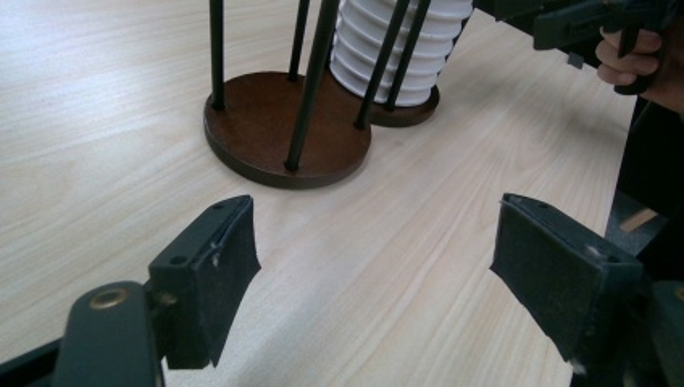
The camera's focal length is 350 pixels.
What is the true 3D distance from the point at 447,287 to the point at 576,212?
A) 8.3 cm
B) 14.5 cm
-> B)
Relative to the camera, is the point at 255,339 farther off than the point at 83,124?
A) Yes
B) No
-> B)
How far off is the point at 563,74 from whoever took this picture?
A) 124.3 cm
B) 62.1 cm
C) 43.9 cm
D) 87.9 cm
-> C)
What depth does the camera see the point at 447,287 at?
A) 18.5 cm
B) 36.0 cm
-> A)
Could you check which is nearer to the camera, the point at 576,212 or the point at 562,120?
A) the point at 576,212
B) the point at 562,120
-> A)
